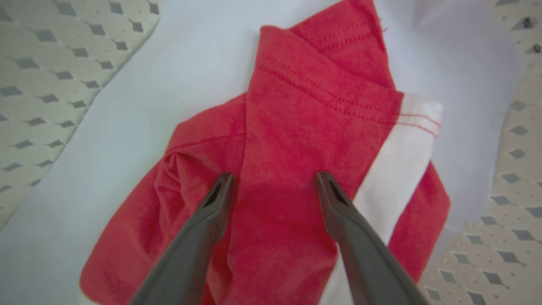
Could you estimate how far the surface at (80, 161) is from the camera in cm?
11.7 cm

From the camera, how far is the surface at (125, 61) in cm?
11.4 cm

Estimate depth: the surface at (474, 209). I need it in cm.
11.1 cm

